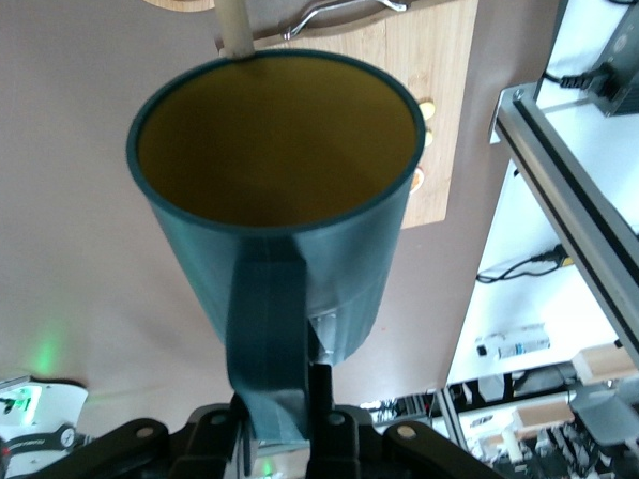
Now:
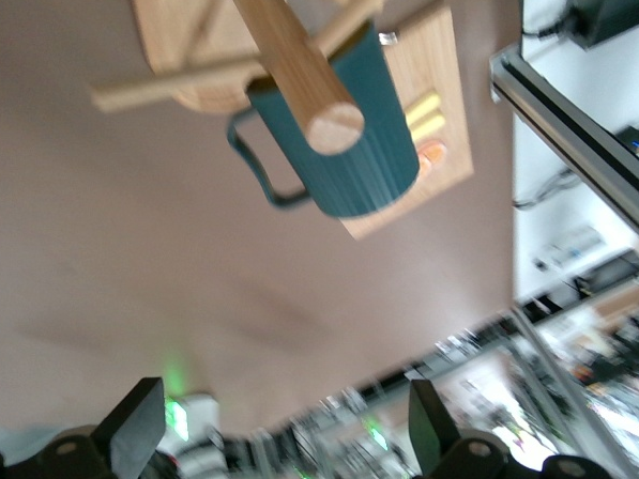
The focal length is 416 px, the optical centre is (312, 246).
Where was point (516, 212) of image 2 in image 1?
[476, 284]
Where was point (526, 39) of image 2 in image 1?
[546, 81]
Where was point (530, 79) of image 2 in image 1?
[540, 126]
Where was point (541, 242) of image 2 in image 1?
[489, 326]
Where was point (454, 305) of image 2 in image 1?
[382, 364]
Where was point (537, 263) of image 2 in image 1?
[479, 346]
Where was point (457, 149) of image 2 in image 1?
[435, 184]
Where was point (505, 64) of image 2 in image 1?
[516, 101]
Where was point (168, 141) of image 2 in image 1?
[78, 29]
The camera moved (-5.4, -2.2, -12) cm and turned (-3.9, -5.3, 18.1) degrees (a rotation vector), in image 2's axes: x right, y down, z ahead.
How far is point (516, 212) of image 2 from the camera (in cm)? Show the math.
Same point in image 1: (476, 284)
Lens distortion: small
Without the rotation = (476, 284) rotated by (3.9, 5.3, -18.1) degrees = (521, 196)
Disparity in y = 196 - 212 = -16 px
Pixels from centre = 196 - 246 = -50 px
Depth = (focal length · move down - pixels from centre · move ahead) / disparity = (416 · (-2.2) - (-50) · (-12)) / (-16) = (-915.2 - 600) / (-16) = -1515.2 / (-16) = 94.7 cm
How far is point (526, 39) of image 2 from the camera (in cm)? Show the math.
Same point in image 1: (546, 81)
Lens distortion: small
Without the rotation = (546, 81) rotated by (3.9, 5.3, -18.1) degrees = (534, -40)
Disparity in y = -40 - 39 = -79 px
Pixels from centre = -40 - 246 = -286 px
Depth = (focal length · move down - pixels from centre · move ahead) / disparity = (416 · (-2.2) - (-286) · (-12)) / (-79) = (-915.2 - 3432) / (-79) = -4347.2 / (-79) = 55.0 cm
